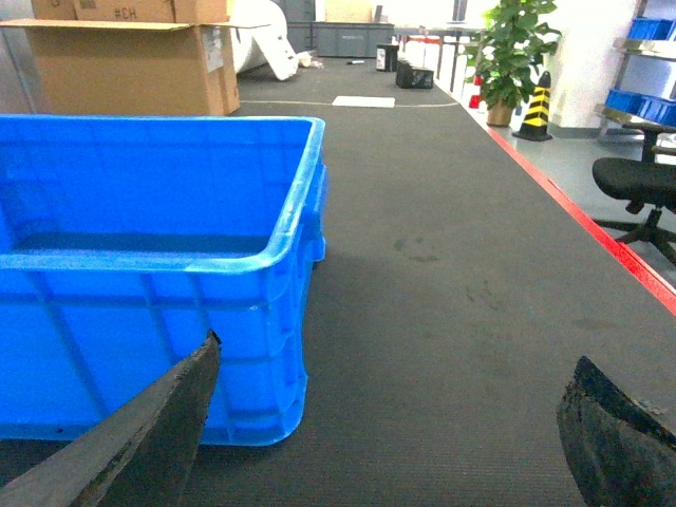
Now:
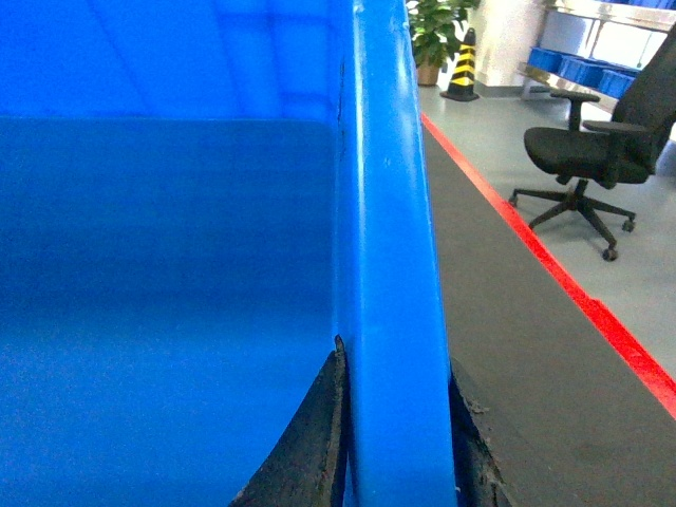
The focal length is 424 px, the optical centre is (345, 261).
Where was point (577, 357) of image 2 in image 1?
[591, 286]
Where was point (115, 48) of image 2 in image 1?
out of view
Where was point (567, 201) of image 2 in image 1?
[638, 231]
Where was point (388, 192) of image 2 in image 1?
out of view
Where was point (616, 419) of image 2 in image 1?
[619, 327]
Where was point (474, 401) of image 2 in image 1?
on the gripper
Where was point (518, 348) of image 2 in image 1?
[534, 275]
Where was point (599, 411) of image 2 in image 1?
[603, 320]
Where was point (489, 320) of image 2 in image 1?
[511, 256]
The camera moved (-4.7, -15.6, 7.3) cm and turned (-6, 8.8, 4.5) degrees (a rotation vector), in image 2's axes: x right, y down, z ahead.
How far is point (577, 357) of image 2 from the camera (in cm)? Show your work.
Same point in image 1: (591, 286)
Lens distortion: small
Corrected for the turn = (591, 286) rotated by (6, -8.8, -4.5) degrees = (510, 226)
Parallax in y = 226 − 357 = -131 px
Pixels from centre = 226 − 261 = -35 px
Depth = (focal length × move down − pixels from centre × move ahead) / parallax = (424 × (-15.6) − (-35) × 7.3) / (-131) = (-6614.4 − (-255.5)) / (-131) = -6358.9 / (-131) = 48.5 cm
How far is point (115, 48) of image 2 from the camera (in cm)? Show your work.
Same point in image 1: out of view, so can't triangulate
Depth by eye ≈ 23.4 cm
